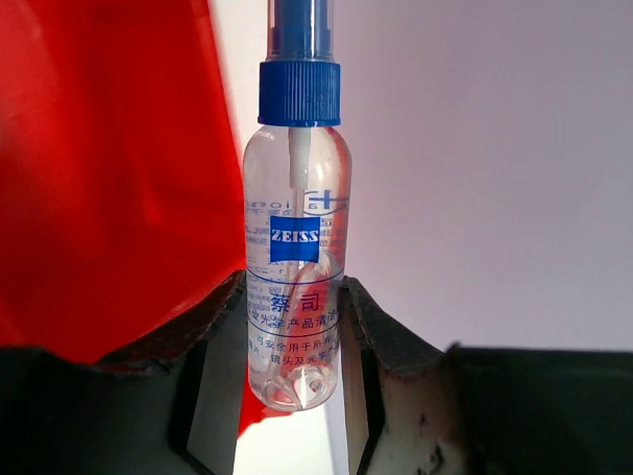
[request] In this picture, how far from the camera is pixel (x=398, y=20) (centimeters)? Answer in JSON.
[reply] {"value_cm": 24.7}
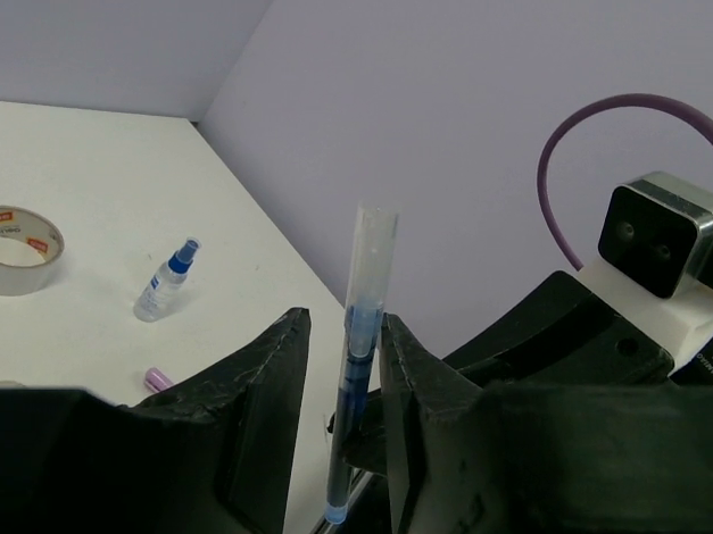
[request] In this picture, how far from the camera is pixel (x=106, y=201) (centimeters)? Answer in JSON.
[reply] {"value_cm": 61.7}
